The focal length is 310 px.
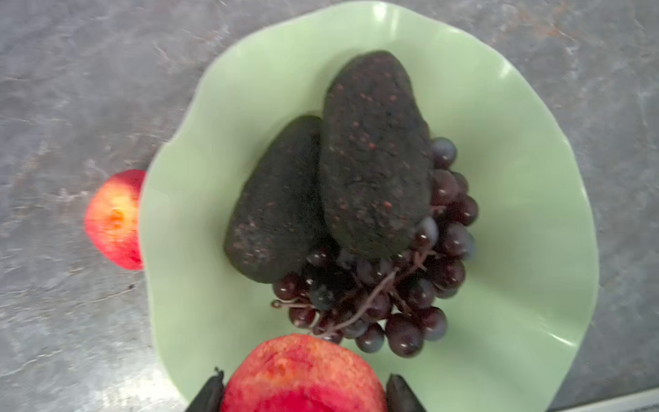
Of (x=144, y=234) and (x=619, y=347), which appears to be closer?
(x=144, y=234)

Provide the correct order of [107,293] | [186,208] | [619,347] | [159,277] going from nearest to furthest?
[159,277] < [186,208] < [107,293] < [619,347]

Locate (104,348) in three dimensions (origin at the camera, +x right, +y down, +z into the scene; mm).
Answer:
(-148, 88, 185)

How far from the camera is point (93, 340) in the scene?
18.5 cm

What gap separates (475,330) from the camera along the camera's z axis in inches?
7.37

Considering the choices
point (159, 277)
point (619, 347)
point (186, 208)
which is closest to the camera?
point (159, 277)

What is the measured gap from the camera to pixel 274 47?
0.153m

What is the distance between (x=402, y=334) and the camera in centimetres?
16.0

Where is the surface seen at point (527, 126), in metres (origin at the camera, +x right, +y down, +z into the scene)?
(0.100, -0.038, 0.170)

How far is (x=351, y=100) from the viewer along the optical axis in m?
0.128

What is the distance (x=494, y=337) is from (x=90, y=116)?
283mm

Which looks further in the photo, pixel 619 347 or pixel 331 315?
pixel 619 347

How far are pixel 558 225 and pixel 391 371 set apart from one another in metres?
0.117

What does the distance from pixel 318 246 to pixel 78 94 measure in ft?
0.619

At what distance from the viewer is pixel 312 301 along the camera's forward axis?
171mm

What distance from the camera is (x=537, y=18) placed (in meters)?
0.242

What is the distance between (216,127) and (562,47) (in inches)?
9.96

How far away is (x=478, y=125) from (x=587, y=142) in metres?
0.118

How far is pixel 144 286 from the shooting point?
0.192 meters

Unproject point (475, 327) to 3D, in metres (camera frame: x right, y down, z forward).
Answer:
(0.085, 0.068, 0.188)

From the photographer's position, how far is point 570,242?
168 millimetres

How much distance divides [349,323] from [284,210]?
6.6 cm

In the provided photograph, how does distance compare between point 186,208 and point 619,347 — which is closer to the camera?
point 186,208
